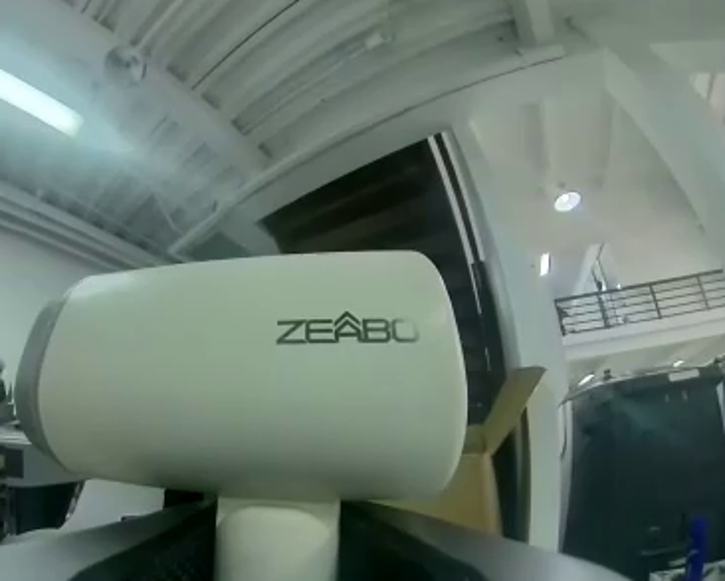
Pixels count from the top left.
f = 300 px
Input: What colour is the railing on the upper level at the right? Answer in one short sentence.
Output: The railing is dark grey or black.
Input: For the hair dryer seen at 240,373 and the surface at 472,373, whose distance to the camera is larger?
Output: The surface at 472,373
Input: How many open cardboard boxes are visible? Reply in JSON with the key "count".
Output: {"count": 1}
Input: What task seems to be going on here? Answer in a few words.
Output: Handling a hair dryer.
